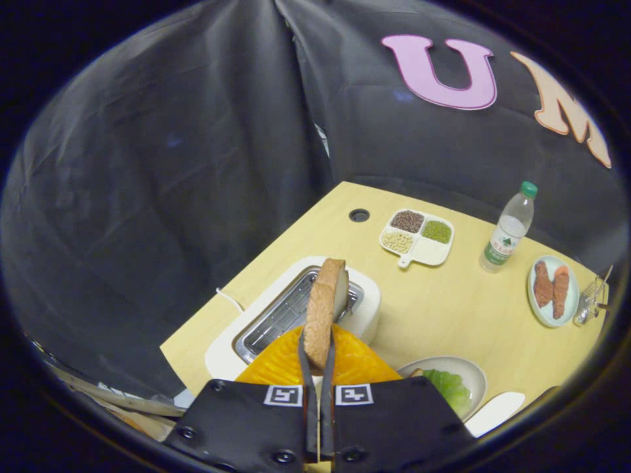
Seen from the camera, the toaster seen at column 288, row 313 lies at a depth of 23.2 cm.
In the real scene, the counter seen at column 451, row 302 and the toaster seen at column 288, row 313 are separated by 29.7 cm, point to point.
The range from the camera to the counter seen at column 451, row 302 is 32.0 cm.
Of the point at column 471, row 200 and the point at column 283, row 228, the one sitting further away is the point at column 283, row 228.
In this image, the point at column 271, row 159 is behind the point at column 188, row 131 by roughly 20.4 cm.
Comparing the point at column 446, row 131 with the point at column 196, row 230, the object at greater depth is the point at column 196, row 230.
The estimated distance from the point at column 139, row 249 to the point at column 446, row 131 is 94.6 cm.
